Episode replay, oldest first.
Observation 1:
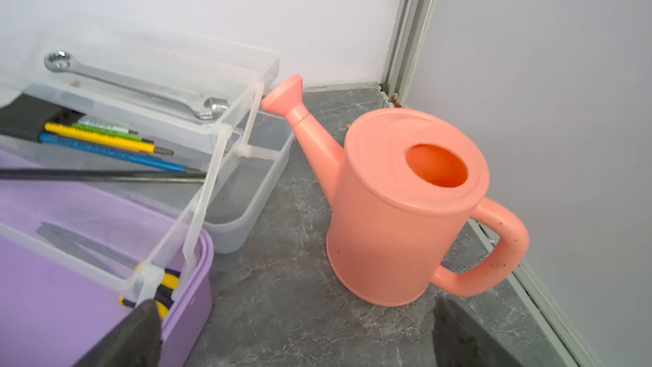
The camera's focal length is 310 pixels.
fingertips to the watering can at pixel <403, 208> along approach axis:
9.2 centimetres
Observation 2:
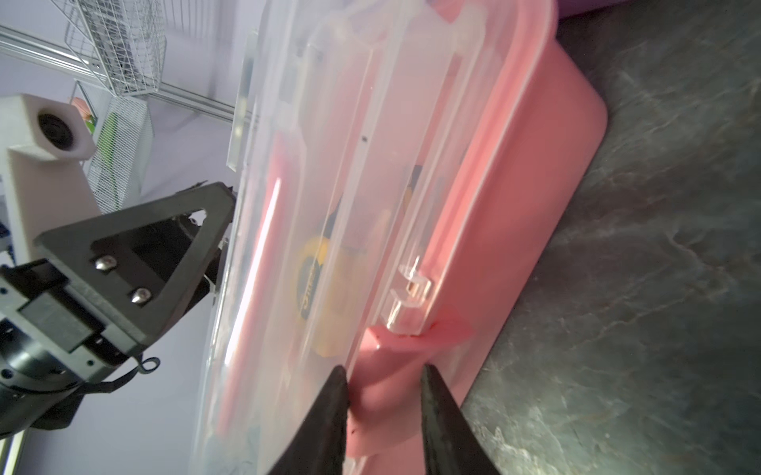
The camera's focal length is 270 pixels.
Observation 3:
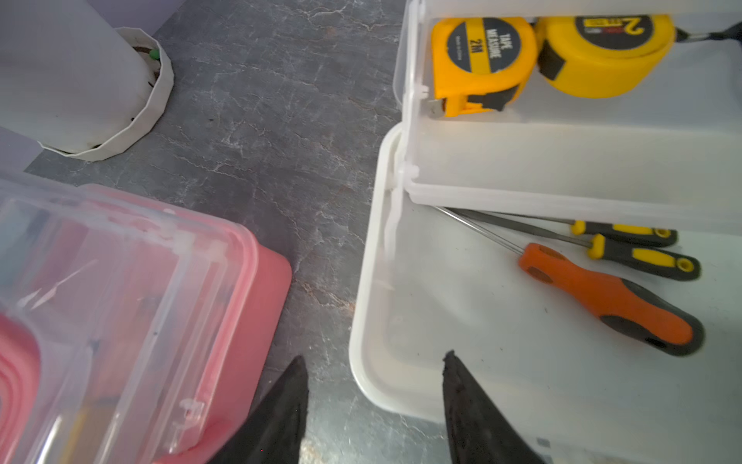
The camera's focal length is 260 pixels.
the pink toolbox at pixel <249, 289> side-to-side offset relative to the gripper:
Left: 7.3 centimetres
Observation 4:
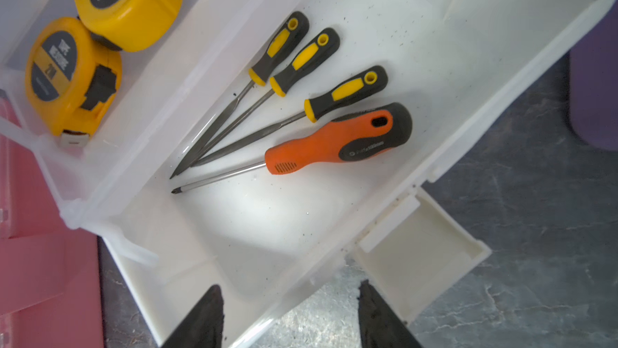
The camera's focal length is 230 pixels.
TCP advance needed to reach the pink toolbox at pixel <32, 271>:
6.4 centimetres
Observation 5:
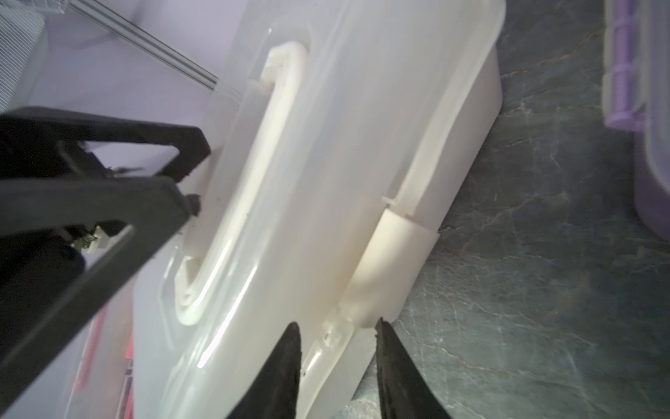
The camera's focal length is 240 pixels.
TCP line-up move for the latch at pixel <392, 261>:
Right: 2.3 centimetres; up: 2.4 centimetres
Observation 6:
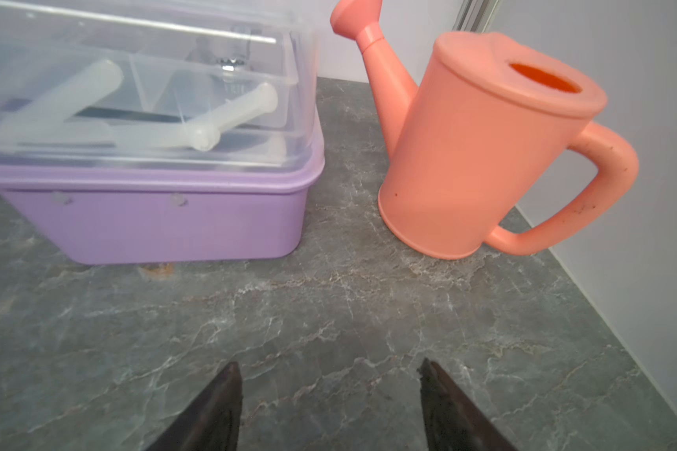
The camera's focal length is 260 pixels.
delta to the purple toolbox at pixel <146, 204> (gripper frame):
Left: 9.1 centimetres; up: 4.0 centimetres; forward: 5.9 centimetres
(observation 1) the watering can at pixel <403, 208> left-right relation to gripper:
Right
